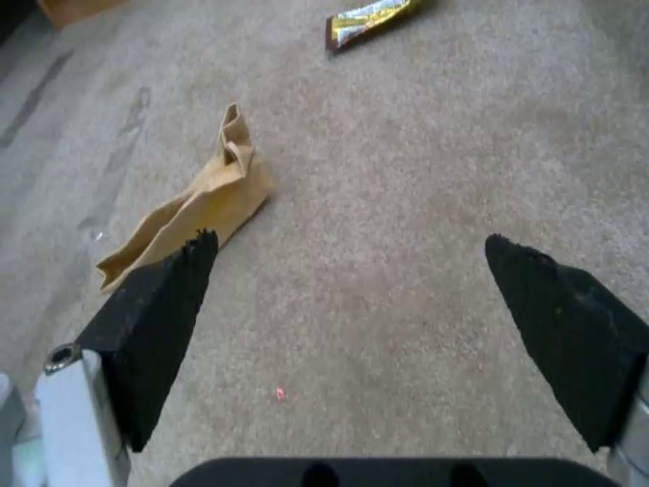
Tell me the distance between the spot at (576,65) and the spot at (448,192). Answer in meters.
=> roughly 0.179 meters
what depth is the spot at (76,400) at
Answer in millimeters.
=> roughly 62 millimeters
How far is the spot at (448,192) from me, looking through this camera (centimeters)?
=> roughly 31.8 centimeters
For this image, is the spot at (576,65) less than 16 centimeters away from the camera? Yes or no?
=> no
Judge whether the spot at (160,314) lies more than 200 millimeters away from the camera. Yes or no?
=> no
